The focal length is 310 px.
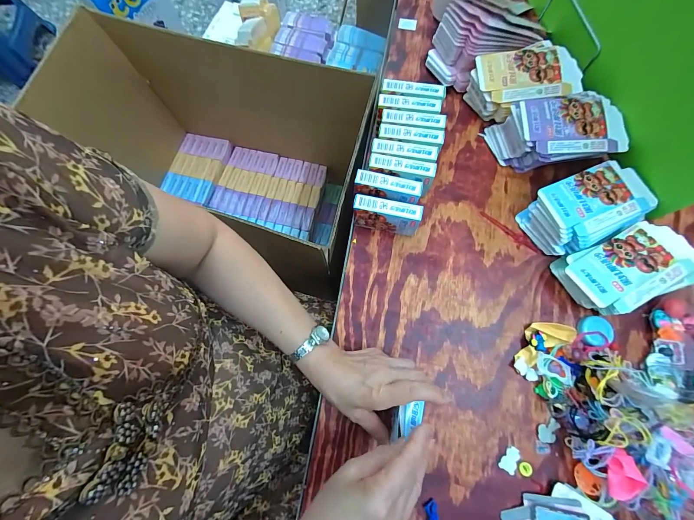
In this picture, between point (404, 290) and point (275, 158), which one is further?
point (275, 158)

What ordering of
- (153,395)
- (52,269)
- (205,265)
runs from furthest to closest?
(205,265) → (153,395) → (52,269)

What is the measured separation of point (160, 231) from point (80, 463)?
20.2cm

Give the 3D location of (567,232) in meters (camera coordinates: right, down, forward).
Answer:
(0.303, -0.037, 0.430)

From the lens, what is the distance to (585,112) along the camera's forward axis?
45.0 centimetres

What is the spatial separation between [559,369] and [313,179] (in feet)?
2.30

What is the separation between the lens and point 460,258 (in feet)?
1.53

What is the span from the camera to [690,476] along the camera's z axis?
38.0cm

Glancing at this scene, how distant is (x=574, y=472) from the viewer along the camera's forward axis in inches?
15.38

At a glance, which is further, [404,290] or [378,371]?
[404,290]

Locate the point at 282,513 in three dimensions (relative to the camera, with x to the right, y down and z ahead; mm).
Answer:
(-86, 336, 414)

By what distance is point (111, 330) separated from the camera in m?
0.19

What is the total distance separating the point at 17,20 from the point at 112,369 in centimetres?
211.2

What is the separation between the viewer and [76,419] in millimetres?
164

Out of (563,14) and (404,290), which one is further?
(563,14)

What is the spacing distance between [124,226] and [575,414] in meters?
0.54

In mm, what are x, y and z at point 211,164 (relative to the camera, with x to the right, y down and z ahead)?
(-391, -276, 904)

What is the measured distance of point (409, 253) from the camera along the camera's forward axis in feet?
1.54

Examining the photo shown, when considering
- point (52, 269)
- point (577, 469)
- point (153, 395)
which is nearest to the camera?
point (52, 269)

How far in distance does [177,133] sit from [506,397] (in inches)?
41.27

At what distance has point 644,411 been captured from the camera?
0.37 metres

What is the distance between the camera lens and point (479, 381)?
42.5cm

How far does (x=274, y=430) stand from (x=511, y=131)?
1.814 feet
